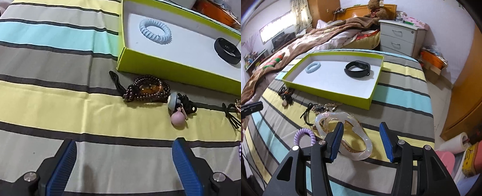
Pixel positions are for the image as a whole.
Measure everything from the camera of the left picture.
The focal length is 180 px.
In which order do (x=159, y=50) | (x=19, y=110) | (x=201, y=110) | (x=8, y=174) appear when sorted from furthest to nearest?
(x=159, y=50) > (x=201, y=110) > (x=19, y=110) > (x=8, y=174)

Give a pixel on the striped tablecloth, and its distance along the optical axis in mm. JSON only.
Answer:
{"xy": [33, 80], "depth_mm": 169}

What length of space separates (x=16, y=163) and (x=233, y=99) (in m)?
0.29

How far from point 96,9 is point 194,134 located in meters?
0.23

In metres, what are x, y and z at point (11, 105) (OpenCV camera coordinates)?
(-0.104, 0.008, 0.149)

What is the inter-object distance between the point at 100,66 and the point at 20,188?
15.8 centimetres

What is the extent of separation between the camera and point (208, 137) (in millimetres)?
188

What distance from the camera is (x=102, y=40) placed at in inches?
8.91

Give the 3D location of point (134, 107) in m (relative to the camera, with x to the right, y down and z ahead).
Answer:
(0.015, 0.009, 0.184)

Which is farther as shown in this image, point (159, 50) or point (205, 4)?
point (205, 4)

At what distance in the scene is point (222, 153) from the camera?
18.1 centimetres

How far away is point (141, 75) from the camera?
20.7 centimetres

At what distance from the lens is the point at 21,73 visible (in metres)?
0.17

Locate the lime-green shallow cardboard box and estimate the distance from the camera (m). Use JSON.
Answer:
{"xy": [184, 71], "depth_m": 0.199}

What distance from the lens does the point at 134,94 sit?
0.594 feet

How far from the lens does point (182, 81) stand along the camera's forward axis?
21.6 centimetres

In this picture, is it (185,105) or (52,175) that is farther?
(185,105)

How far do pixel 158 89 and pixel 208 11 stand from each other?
1.17 m

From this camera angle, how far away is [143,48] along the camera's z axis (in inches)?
9.23
